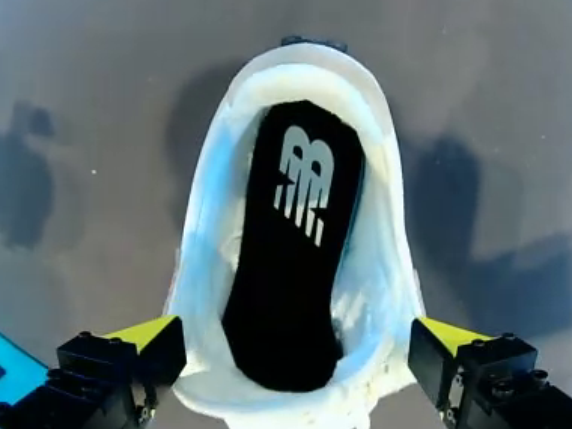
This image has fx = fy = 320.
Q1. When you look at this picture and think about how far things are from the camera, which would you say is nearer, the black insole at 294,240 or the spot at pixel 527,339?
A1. the black insole at 294,240

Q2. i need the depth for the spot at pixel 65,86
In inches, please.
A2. 7.9 inches

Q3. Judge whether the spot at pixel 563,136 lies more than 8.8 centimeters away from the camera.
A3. yep

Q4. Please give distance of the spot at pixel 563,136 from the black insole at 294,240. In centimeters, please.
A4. 24.4 centimeters

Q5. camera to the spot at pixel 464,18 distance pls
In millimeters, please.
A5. 177 millimeters

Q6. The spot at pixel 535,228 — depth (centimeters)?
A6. 20.3 centimeters

